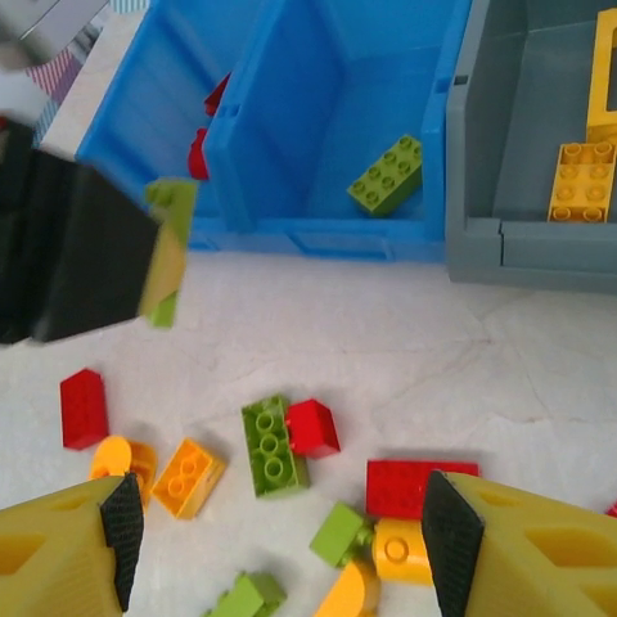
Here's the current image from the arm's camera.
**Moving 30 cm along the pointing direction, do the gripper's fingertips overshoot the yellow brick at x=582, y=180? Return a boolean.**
True

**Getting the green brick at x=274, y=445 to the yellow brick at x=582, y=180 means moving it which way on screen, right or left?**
Right.

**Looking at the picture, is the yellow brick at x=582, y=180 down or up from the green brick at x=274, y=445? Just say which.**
Up.

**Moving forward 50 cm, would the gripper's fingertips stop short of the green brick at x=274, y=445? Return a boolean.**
False

